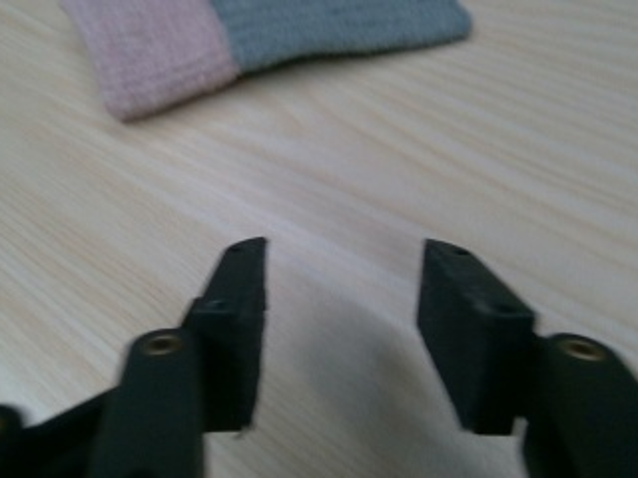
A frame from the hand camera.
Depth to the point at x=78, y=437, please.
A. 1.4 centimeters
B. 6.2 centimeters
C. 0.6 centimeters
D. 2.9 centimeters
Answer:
B. 6.2 centimeters
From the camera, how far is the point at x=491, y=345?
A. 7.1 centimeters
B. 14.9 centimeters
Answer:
A. 7.1 centimeters
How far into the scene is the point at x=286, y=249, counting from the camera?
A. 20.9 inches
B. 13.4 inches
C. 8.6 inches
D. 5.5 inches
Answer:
D. 5.5 inches
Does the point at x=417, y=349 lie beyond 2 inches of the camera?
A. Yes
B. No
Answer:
A. Yes
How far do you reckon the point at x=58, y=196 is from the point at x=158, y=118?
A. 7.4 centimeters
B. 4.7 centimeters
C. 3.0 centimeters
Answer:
B. 4.7 centimeters
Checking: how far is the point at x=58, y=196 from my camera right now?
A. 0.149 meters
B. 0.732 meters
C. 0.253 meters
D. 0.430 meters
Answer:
A. 0.149 meters
